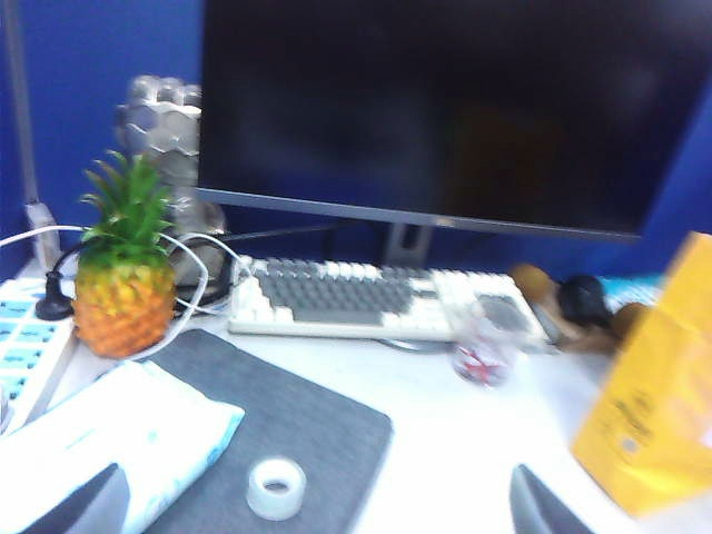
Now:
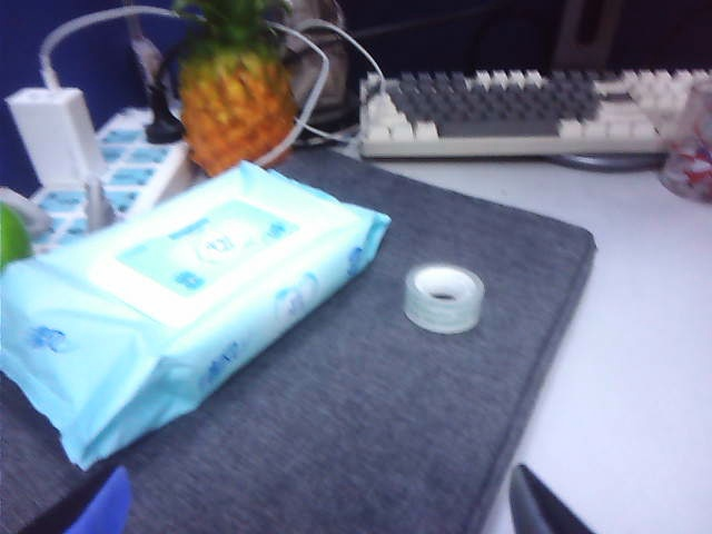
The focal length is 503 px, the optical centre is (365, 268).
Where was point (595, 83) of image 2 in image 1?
[413, 281]
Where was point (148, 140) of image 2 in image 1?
[38, 316]
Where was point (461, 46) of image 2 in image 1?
[318, 237]
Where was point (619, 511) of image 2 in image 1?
out of view
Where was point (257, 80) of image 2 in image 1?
[146, 286]
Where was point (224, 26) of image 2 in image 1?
[123, 245]
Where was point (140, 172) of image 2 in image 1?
[30, 355]
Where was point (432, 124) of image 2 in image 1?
[289, 309]
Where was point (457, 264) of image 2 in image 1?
[290, 454]
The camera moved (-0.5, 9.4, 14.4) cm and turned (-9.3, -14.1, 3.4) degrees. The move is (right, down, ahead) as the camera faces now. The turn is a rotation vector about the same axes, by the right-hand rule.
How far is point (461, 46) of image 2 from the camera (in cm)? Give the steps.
In image 1: (318, 237)
Lens distortion: small
With the camera's turn undone = (318, 237) rotated by (9.3, 14.1, -3.4) degrees = (439, 152)
Parallax in y = 152 - 46 = 106 px
Pixels from centre = 152 - 268 = -116 px
Depth = (focal length * move down - pixels from centre * move ahead) / parallax = (503 * 9.4 - (-116) * 14.4) / 106 = (4728.2 - (-1670.4)) / 106 = 6398.6 / 106 = 60.4 cm
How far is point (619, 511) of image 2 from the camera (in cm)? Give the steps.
In image 1: out of view, so can't triangulate
Depth: about 23.4 cm
